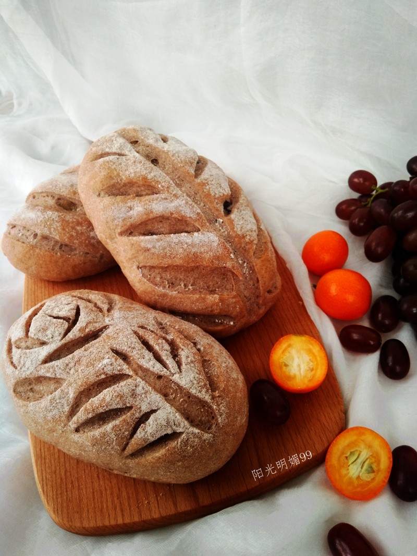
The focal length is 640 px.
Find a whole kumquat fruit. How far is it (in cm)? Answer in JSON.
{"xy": [343, 294], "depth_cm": 40.0}
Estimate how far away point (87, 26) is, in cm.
54.4
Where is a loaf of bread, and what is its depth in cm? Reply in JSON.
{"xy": [178, 230], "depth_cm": 38.7}
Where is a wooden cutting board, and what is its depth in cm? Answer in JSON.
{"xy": [223, 487], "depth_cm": 34.7}
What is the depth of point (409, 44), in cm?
45.3
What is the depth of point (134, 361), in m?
0.34
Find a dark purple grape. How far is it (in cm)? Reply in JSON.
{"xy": [269, 401], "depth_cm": 35.9}
